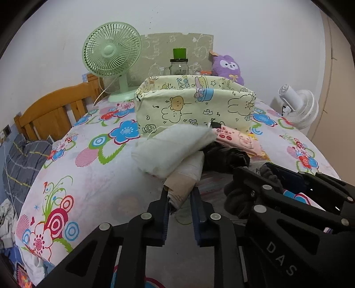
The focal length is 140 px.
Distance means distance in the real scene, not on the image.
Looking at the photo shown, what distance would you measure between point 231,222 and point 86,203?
179 mm

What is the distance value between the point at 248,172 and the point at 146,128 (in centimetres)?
16.1

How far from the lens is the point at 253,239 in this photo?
5.2 centimetres

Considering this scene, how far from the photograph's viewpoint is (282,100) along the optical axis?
566 millimetres

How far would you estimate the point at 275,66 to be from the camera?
54.8 cm

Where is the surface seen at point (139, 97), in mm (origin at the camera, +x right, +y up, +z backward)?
(-54, 79, -171)

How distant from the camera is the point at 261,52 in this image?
0.49m

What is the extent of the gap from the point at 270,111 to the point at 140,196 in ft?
1.56

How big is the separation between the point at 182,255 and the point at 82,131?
363 mm

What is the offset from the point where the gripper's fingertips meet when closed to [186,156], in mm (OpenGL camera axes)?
(8, 33, -9)

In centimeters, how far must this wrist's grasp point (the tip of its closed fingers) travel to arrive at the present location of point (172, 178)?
2.1

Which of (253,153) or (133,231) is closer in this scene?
(133,231)

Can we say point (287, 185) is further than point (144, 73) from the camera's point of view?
No

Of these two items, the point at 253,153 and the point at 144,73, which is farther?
the point at 144,73

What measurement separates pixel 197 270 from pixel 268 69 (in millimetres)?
936

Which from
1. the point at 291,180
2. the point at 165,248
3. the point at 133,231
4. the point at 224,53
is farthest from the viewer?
the point at 224,53

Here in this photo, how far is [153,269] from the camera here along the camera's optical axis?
0.313 feet

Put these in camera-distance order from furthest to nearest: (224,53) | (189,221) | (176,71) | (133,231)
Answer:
1. (224,53)
2. (176,71)
3. (189,221)
4. (133,231)

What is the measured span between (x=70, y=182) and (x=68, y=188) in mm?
13

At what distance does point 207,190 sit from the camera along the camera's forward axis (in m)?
0.16

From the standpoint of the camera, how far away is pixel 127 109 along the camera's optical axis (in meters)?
0.39

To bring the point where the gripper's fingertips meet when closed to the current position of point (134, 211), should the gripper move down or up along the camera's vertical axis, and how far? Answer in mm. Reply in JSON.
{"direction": "down", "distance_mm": 32}

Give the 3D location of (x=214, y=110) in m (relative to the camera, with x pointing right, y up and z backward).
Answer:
(0.054, 0.069, -0.198)

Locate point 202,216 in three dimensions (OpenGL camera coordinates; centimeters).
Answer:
(1.4, -3.8, -7.7)

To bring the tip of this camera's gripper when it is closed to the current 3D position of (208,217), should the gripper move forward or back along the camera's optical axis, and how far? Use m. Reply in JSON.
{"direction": "back", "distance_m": 0.055}

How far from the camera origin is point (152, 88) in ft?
0.96

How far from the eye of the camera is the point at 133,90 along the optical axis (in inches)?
20.01
